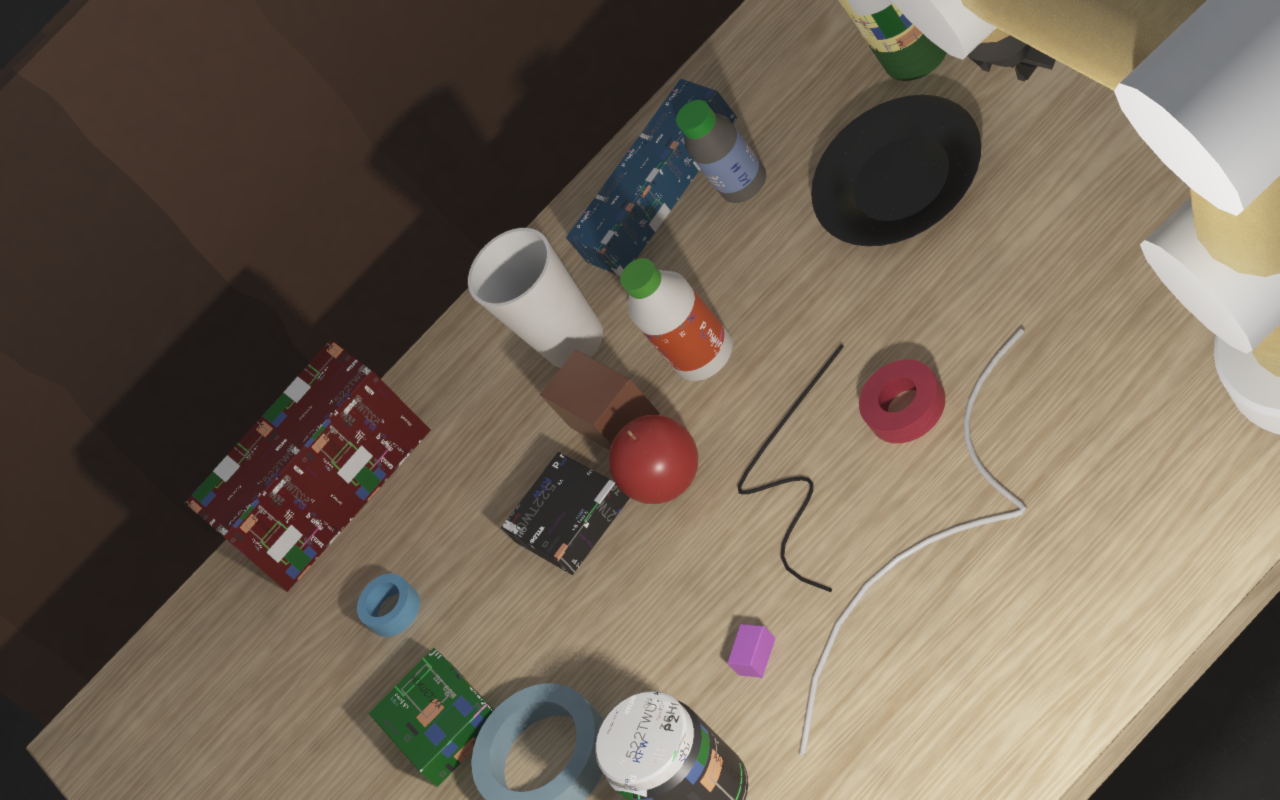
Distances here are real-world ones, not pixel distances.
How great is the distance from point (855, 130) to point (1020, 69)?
0.256m

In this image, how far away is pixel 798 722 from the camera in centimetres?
221.9

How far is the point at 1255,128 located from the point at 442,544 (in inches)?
37.24

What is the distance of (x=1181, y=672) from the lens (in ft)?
6.882

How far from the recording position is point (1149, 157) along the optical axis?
92.42 inches

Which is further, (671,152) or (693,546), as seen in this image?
(671,152)

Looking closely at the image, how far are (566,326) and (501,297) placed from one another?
2.50 inches

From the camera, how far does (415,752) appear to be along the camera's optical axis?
2.338 metres

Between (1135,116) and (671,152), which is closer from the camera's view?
(1135,116)

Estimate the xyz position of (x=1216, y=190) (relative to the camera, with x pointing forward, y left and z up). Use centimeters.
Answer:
(178.8, -34.3, 12.5)

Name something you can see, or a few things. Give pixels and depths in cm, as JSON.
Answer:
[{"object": "block", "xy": [595, 399], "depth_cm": 241.1}]

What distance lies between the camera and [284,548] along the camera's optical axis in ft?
8.233

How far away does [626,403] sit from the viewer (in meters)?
2.413

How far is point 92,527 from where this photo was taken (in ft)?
9.118

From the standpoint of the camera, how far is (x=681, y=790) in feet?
7.026

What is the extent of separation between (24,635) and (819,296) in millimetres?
858

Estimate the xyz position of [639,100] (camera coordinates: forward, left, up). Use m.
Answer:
(2.923, 0.000, 0.291)
